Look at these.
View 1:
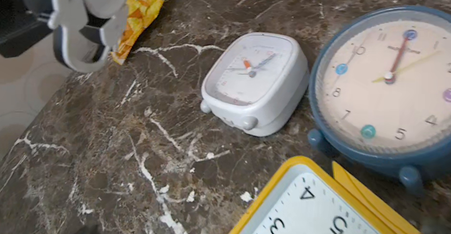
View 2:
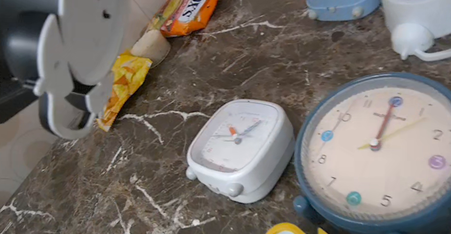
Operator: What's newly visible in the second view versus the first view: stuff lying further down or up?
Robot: Up
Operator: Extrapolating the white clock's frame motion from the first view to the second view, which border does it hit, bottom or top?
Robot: Bottom
